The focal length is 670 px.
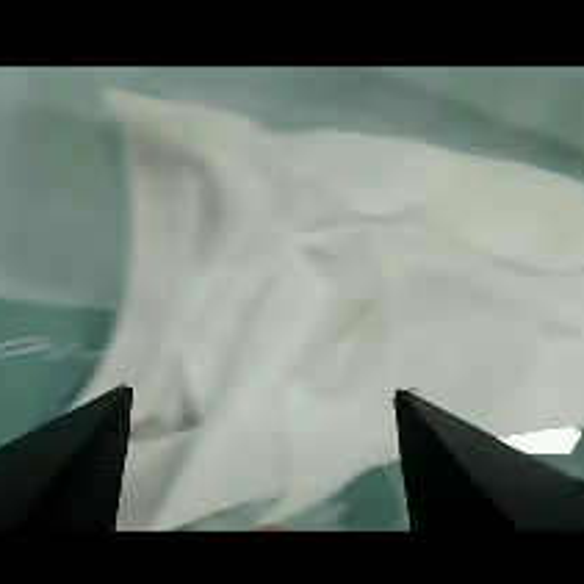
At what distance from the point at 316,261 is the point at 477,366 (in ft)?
0.53

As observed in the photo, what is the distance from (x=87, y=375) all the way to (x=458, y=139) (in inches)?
7.43

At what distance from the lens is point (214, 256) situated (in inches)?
10.39

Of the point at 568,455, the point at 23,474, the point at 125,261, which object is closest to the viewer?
the point at 23,474

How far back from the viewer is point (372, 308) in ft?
1.04

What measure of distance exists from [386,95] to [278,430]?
0.16 meters

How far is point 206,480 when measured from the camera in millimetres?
311

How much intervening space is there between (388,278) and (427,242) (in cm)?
2.6

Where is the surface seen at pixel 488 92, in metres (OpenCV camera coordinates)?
(0.086, -0.087, 0.296)

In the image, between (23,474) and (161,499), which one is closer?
(23,474)

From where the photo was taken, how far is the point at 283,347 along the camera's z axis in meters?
0.30

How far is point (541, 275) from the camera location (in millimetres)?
389

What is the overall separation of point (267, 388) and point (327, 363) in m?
0.03

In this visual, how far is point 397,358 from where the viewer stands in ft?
1.14

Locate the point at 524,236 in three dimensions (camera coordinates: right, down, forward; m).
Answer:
(0.125, -0.030, 0.362)

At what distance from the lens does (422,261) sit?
32.3cm

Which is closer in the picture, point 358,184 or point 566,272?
point 358,184

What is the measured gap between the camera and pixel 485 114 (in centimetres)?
30.1

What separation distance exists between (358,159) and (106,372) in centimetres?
13.4

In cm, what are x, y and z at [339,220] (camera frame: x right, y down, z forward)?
(2.0, -3.0, 27.9)

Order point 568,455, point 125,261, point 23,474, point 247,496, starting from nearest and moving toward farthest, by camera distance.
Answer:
point 23,474 → point 125,261 → point 247,496 → point 568,455

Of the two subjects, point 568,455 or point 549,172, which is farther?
point 568,455

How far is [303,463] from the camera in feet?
1.13
